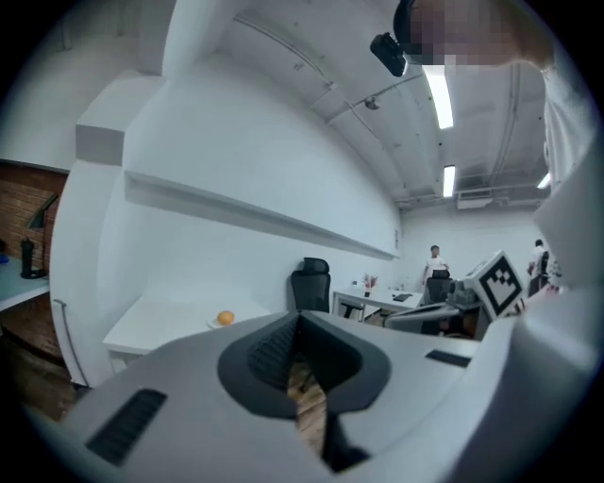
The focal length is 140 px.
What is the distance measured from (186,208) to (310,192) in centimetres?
107.9

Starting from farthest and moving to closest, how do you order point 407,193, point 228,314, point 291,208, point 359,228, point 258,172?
point 407,193 → point 359,228 → point 291,208 → point 258,172 → point 228,314

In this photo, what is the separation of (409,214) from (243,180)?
511.3 cm

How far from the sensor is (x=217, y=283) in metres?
0.917

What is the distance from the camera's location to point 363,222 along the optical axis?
84.89 inches

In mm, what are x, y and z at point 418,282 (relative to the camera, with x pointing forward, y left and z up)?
(3511, -3515, -1245)

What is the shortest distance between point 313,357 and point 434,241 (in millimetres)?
5184

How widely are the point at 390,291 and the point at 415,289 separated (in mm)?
2831

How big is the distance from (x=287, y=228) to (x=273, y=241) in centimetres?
19.6

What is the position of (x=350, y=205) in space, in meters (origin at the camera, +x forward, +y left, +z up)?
(1.890, -0.674, 0.506)

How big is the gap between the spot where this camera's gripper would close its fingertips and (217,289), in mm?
1056

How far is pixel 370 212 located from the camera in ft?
7.760

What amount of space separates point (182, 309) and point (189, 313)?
6.7 centimetres

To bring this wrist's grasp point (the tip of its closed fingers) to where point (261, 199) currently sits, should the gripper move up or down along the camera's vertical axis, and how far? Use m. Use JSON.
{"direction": "up", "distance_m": 0.368}

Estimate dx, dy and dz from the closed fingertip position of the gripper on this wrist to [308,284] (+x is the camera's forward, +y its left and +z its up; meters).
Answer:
(1.249, -0.051, -0.369)

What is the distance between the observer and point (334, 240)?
183.2cm

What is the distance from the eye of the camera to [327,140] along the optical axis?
165.6 centimetres

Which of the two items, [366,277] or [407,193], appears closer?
[366,277]

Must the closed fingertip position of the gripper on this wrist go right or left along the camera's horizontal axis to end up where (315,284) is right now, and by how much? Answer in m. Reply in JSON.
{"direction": "right", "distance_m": 0.131}

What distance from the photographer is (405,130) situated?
168.9 centimetres

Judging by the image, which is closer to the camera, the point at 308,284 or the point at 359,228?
the point at 308,284

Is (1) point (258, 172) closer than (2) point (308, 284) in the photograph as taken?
Yes

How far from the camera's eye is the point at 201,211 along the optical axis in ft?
2.826

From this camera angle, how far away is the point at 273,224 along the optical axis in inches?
49.06

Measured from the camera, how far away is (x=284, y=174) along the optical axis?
117.0 cm

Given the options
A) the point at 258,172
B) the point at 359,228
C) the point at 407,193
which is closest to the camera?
the point at 258,172

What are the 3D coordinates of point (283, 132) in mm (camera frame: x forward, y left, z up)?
(1175, 179, 1056)
